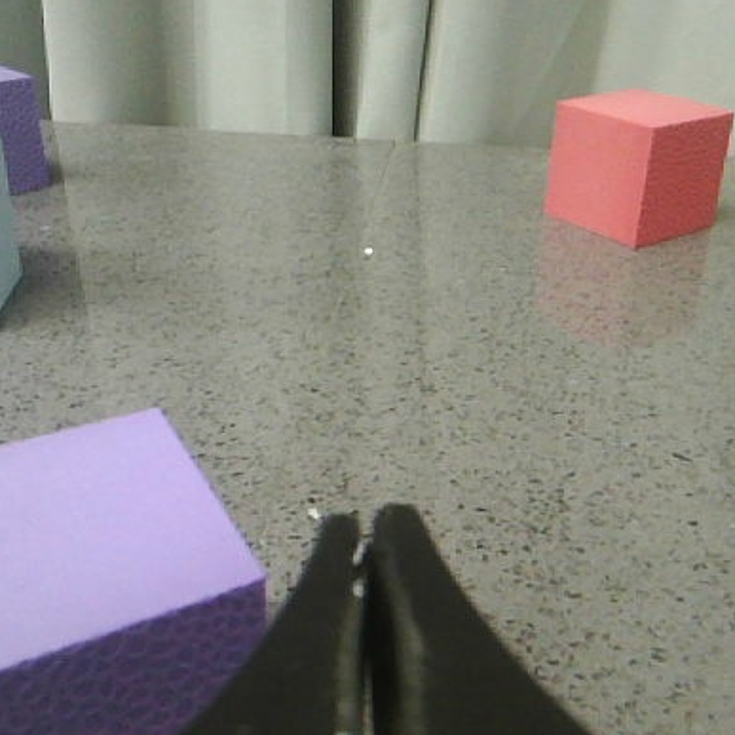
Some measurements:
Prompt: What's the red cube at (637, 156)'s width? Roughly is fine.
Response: Around 3 inches.

